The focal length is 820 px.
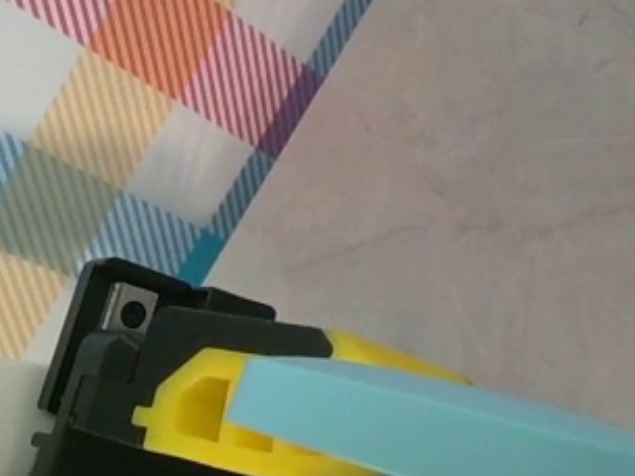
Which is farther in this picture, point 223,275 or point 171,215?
point 171,215

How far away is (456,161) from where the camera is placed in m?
0.528

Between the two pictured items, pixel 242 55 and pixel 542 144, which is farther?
pixel 242 55

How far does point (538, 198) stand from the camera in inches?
18.38

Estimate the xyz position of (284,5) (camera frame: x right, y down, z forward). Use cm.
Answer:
(-2.8, -20.1, 70.4)

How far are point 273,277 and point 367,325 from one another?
11.7 centimetres

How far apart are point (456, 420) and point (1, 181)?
631mm

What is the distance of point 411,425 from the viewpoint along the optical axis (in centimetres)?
7.1

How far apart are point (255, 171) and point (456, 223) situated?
0.287m

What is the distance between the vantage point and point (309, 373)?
0.078m

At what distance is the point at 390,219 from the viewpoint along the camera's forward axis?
55.2 centimetres

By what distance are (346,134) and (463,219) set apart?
156mm

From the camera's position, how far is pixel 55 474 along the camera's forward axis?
0.560ft

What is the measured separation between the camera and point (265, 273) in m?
0.631

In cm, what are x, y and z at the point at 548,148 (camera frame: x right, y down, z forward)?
(13.7, -5.3, 47.6)

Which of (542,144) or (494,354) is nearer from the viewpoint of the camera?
(494,354)

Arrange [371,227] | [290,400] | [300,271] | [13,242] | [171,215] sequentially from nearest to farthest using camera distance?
[290,400]
[371,227]
[300,271]
[13,242]
[171,215]

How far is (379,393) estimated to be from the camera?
72mm

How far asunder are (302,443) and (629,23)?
456 mm

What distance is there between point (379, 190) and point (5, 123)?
0.290m

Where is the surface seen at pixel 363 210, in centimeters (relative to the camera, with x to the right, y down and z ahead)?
(3.3, -1.9, 57.7)

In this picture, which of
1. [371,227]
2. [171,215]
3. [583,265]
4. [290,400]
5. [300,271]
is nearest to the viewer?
[290,400]

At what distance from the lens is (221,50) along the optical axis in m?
0.693
